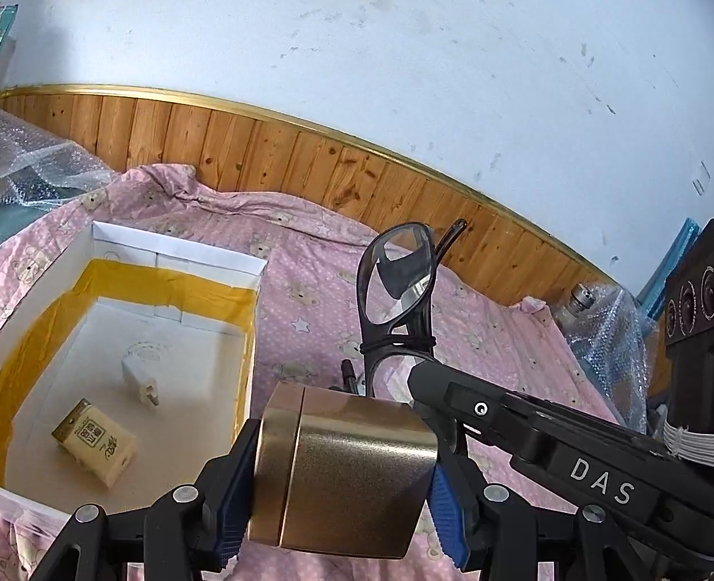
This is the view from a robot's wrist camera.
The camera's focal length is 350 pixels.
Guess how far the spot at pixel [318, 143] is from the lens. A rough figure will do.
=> The z-distance from the camera to the spot at pixel [318, 143] is 65 cm.
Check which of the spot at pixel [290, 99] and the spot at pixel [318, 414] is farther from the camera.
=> Between the spot at pixel [290, 99] and the spot at pixel [318, 414], the greater distance from the camera belongs to the spot at pixel [290, 99].
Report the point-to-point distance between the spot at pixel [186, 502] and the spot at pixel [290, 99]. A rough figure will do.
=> As the crow flies, the spot at pixel [186, 502] to the spot at pixel [290, 99] is 69 cm.
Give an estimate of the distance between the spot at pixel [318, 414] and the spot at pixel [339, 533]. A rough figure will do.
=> In the real scene, the spot at pixel [318, 414] and the spot at pixel [339, 533] are separated by 4 cm, point to point.
